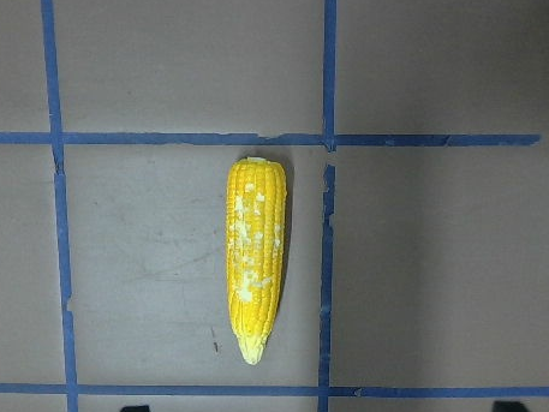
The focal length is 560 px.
What's the camera's distance to point column 206, row 304? Answer: 512 mm
distance point column 206, row 304 and point column 286, row 19 Answer: 261 mm
What's the distance from my viewpoint to point column 347, row 297? Answer: 510 mm
